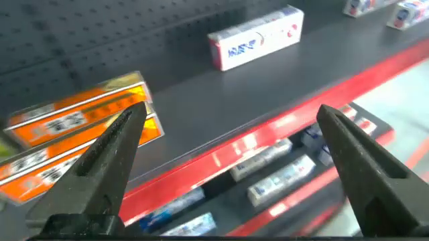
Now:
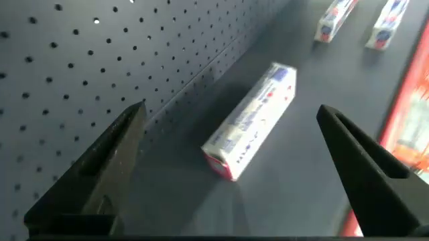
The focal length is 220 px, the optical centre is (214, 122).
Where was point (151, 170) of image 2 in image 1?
[171, 53]
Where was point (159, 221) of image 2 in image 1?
[162, 75]
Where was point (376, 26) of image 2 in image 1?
[398, 4]
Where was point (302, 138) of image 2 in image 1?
[288, 62]
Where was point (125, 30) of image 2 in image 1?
out of view
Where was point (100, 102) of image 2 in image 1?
out of view
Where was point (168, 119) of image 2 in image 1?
[197, 28]
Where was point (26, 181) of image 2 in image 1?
[98, 10]
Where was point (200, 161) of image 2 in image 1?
[206, 56]
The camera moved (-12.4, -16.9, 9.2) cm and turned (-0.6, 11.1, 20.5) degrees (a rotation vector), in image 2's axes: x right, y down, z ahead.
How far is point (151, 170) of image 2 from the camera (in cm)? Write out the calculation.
Same point in image 1: (171, 53)
Lens distortion: small
Without the rotation = (171, 53) rotated by (0.6, -11.1, -20.5) degrees = (101, 74)
Parallax in y = 74 − 170 = -96 px
Pixels from centre = 74 − 122 = -48 px
Depth = (focal length × move down − pixels from centre × move ahead) / parallax = (220 × (-16.9) − (-48) × 9.2) / (-96) = (-3718 − (-441.6)) / (-96) = -3276.4 / (-96) = 34.1 cm
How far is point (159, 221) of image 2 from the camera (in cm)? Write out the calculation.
Same point in image 1: (162, 75)
Lens distortion: small
Without the rotation = (162, 75) rotated by (0.6, -11.1, -20.5) degrees = (100, 100)
Parallax in y = 100 − 221 = -121 px
Pixels from centre = 100 − 122 = -22 px
Depth = (focal length × move down − pixels from centre × move ahead) / parallax = (220 × (-16.9) − (-22) × 9.2) / (-121) = (-3718 − (-202.4)) / (-121) = -3515.6 / (-121) = 29.1 cm
